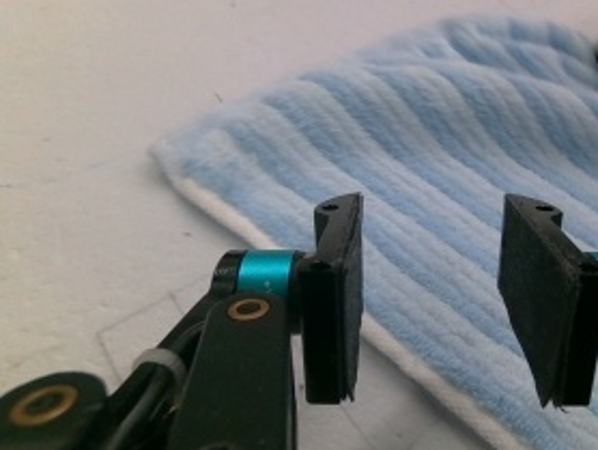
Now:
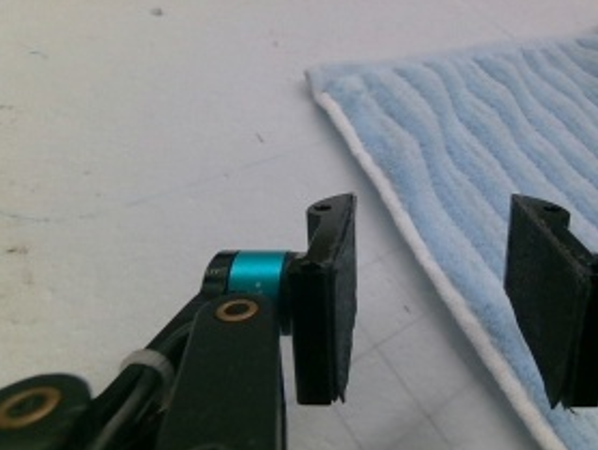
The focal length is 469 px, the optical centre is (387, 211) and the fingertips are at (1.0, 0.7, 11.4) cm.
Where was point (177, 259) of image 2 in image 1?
[140, 215]
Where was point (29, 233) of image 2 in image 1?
out of view
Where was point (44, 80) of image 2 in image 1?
out of view
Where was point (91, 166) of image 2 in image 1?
[50, 133]
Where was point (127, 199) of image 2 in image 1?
[88, 162]
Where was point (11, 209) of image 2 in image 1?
out of view
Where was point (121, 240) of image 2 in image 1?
[84, 201]
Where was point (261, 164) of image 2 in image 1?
[220, 124]
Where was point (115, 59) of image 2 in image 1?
[69, 27]
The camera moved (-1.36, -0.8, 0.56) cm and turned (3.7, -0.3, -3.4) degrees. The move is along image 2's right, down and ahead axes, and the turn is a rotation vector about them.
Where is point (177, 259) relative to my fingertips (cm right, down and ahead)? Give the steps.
In image 1: (140, 215)
Lens distortion: small
Without the rotation = (140, 215) rotated by (-3.7, 0.3, 3.4) degrees = (142, 231)
Disparity in x = 142 − 177 = -35 px
Pixels from centre = 142 − 387 = -245 px
Depth = (focal length × move right − pixels from centre × move ahead) ÷ disparity = (469 × (-1.36) − (-245) × 0.56) ÷ (-35) = (-637.84 − (-137.2)) ÷ (-35) = -500.64 ÷ (-35) = 14.3 cm
Right of the camera = (x − centre x) × depth ÷ focal length = (177 − 387) × 14.3 ÷ 469 = -6.4 cm
Down from the camera = (y − centre y) × depth ÷ focal length = (259 − 211) × 14.3 ÷ 469 = 1.5 cm
From the fingertips = (right, down, depth) − fingertips = (-6.4, 1.5, 14.3) − (1.0, 0.7, 11.4) = (-7.4, 0.8, 2.9) cm
Between the fingers? no
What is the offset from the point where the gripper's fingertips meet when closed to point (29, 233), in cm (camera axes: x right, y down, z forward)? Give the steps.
In image 1: out of view, so can't triangulate
Depth by eye ≈ 13.4 cm
Right of the camera ≈ -10.4 cm
Down from the camera ≈ 0.6 cm
From the fingertips = (right, down, depth) − fingertips = (-10.4, 0.6, 13.4) − (1.0, 0.7, 11.4) = (-11.4, -0.1, 2.0) cm
Between the fingers? no
